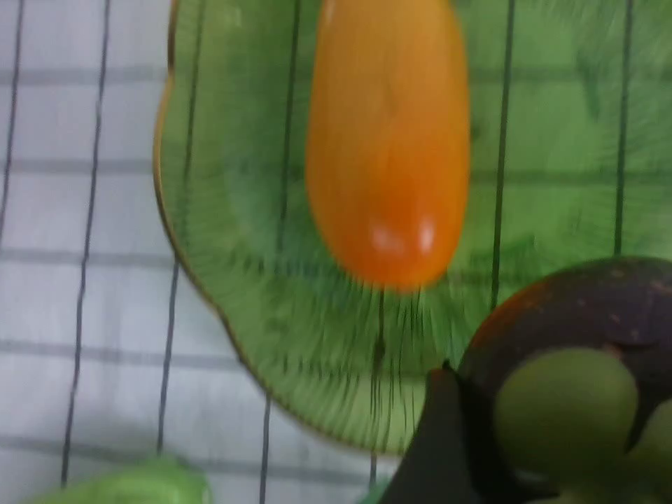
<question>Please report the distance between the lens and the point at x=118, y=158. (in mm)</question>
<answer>306 mm</answer>
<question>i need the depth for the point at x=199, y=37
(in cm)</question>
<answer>26.5 cm</answer>
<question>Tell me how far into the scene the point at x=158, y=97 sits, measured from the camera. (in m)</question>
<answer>0.303 m</answer>
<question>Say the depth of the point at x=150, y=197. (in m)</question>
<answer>0.300 m</answer>
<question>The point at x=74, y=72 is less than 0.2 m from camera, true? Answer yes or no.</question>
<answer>no</answer>
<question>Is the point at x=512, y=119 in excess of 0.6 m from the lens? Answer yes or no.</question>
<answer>no</answer>
